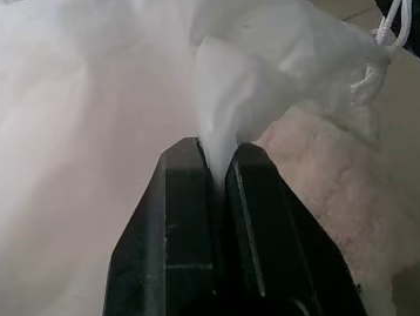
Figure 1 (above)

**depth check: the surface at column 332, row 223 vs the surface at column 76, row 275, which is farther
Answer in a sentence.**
Of the surface at column 332, row 223 and the surface at column 76, row 275, the one with the larger depth is the surface at column 332, row 223.

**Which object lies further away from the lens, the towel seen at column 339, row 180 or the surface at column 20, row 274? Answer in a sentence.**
Depth comparison of the towel seen at column 339, row 180 and the surface at column 20, row 274: the farther is the towel seen at column 339, row 180.

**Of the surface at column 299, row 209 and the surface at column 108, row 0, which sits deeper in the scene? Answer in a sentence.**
Of the surface at column 299, row 209 and the surface at column 108, row 0, the one sitting further away is the surface at column 108, row 0.

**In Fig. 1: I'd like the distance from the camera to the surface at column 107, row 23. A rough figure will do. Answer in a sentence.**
Along the camera's viewing axis, the surface at column 107, row 23 is 13 centimetres out.

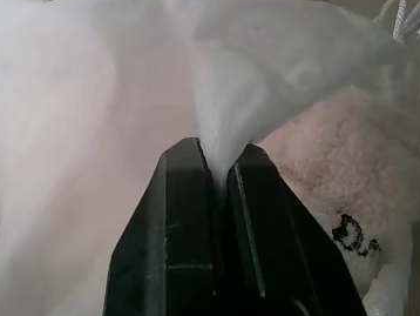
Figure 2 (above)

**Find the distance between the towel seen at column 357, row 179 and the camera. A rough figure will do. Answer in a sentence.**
From the viewpoint of this photo, the towel seen at column 357, row 179 is 14 centimetres away.

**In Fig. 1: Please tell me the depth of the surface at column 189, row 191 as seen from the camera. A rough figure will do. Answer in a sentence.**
Relative to the camera, the surface at column 189, row 191 sits at a depth of 7 centimetres.

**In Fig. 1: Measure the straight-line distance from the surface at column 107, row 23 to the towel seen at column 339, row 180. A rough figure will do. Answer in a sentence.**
Measured in 3D, the distance from the surface at column 107, row 23 to the towel seen at column 339, row 180 is 8 centimetres.

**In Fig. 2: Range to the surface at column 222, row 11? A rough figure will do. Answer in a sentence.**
The distance between the camera and the surface at column 222, row 11 comes out to 13 centimetres.

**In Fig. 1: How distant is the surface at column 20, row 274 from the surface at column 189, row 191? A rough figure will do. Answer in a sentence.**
The segment joining the surface at column 189, row 191 and the surface at column 20, row 274 has a length of 4 centimetres.

